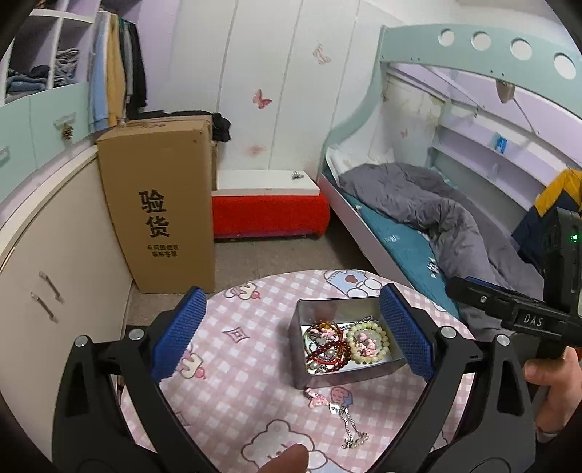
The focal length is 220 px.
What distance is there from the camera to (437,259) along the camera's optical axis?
924 mm

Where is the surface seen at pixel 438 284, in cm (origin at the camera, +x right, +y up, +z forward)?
(62.0, -25.5, 78.6)

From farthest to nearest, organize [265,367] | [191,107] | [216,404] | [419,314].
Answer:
1. [191,107]
2. [265,367]
3. [216,404]
4. [419,314]

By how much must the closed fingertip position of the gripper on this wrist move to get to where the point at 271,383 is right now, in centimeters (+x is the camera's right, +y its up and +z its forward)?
(-2.4, -15.1, 8.4)

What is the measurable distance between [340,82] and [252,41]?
0.653 m

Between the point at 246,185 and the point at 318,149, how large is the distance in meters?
0.616

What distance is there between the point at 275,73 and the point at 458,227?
4.415ft

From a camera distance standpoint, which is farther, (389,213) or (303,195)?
(303,195)

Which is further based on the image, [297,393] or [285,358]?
[285,358]

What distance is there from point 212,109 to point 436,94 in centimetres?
185.7

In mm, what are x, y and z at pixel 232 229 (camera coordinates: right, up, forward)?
(-365, -25, 1323)

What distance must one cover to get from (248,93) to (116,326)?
1453 millimetres

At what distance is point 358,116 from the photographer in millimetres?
1463

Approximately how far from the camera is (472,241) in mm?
744

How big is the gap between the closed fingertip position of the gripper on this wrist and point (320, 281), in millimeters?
244

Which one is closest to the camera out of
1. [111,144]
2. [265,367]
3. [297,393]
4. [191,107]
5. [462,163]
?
[297,393]

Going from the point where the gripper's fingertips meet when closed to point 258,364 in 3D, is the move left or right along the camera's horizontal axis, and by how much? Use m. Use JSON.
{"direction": "left", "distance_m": 0.042}

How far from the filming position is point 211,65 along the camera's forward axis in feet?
3.369

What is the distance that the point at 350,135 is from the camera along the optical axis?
60.78 inches

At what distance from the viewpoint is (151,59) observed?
0.807 metres

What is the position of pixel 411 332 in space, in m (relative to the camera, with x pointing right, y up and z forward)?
(0.047, -0.042, 0.072)

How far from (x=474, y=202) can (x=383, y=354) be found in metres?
1.861

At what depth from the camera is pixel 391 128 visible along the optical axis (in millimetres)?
1595

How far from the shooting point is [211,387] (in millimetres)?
195

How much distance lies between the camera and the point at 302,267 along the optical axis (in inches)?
53.51

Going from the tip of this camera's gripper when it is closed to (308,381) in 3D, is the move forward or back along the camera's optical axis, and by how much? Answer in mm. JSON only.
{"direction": "forward", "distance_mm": 58}

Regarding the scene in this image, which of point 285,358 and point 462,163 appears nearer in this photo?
point 285,358
